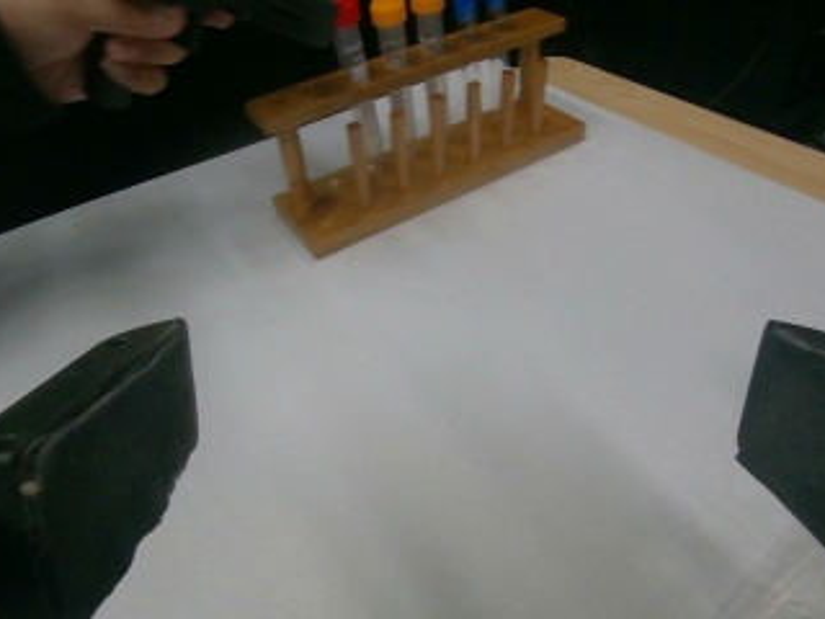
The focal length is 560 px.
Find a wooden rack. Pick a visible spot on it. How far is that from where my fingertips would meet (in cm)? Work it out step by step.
Where the fingertips would meet: pixel (453, 341), depth ≈ 11.2 cm
Wooden rack: pixel (339, 207), depth ≈ 37.8 cm
Ahead = object depth − fingertip depth = 37.8 − 11.2 = 26.6 cm
Right of the fingertips ≈ -5.6 cm
Down from the fingertips ≈ -7.5 cm
Total distance = √(ahead² + right² + down²) = √(26.6² + (-5.6)² + (-7.5)²) = 28.2 cm
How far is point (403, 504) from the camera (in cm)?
24.1
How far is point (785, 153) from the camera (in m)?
0.445
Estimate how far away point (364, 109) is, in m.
0.365
